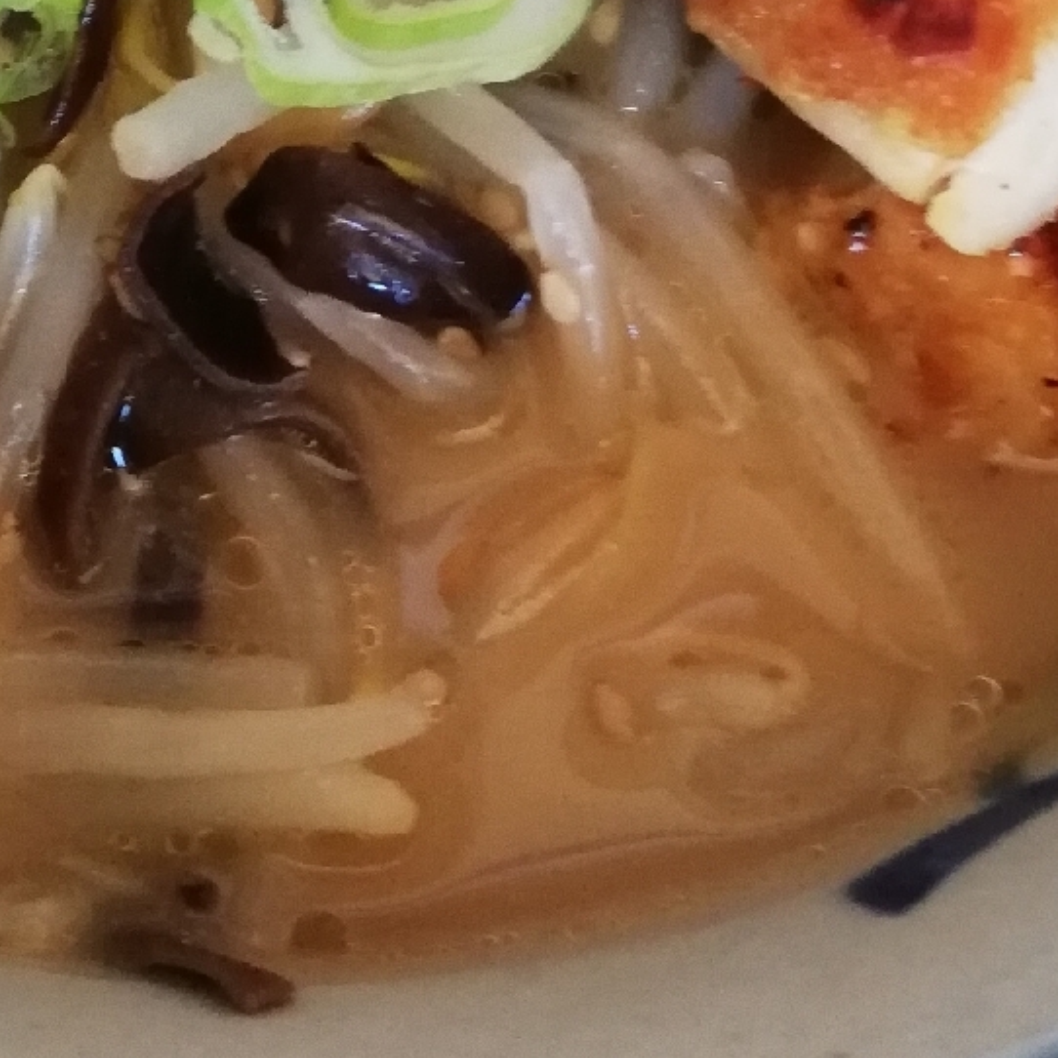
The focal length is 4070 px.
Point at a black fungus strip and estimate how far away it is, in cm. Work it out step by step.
Pixel: (161, 385)
Edge pixels: (43, 572), (231, 280)
Size in the image = √((231 − 43)² + (572 − 280)²) = 347 px
Real size ≈ 2.2 cm
Distance from the camera = focal length × real size / size in the image = 4070 × 2.2 / 347 = 25.8 cm
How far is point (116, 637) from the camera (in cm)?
25.0
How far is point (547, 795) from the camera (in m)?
0.242
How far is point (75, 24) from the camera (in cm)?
25.8
